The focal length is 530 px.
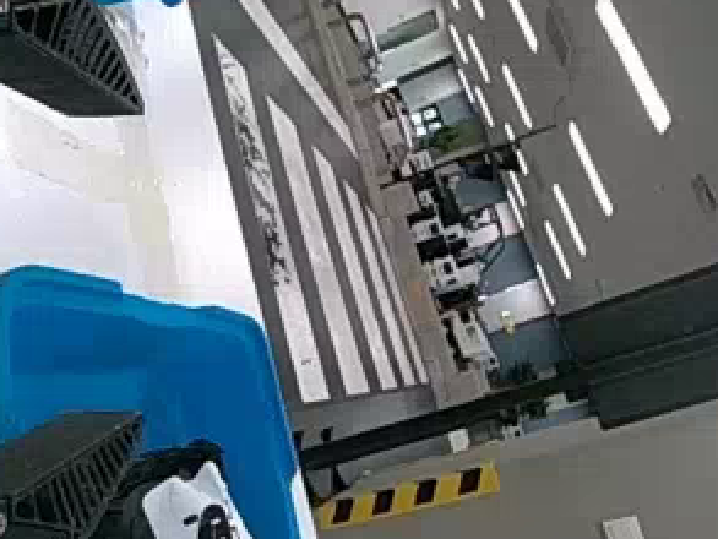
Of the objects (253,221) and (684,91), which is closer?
(253,221)

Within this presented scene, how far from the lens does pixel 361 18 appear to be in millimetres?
7781

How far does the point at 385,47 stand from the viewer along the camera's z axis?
8.07 m

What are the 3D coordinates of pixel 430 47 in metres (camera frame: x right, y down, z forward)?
(1.055, -3.323, 7.929)

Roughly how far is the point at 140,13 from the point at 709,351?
60.39 inches

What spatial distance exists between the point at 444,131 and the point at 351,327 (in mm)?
4818

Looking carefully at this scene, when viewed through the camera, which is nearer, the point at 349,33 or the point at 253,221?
the point at 253,221

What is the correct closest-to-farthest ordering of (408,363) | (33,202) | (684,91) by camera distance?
(33,202), (684,91), (408,363)

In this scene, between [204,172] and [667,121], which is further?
[667,121]

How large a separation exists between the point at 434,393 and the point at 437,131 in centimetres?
374.8

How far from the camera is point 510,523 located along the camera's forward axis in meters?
2.14

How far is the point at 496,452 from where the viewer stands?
96.50 inches

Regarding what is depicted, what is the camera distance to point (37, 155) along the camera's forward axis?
0.35 meters

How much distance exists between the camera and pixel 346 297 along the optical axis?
401.5 cm

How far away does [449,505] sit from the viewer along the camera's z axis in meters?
2.21

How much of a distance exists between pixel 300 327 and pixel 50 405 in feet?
8.58

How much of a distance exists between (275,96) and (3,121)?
400.6 centimetres

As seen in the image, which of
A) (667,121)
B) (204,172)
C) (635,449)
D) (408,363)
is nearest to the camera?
(204,172)

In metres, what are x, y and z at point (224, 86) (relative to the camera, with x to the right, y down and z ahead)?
(-0.783, -1.061, 3.031)

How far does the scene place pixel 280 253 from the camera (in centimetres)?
298.2

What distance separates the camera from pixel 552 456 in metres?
2.15

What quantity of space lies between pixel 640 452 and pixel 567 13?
4492 mm

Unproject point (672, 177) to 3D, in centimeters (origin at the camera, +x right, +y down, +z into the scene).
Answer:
(252.5, -74.4, 436.2)
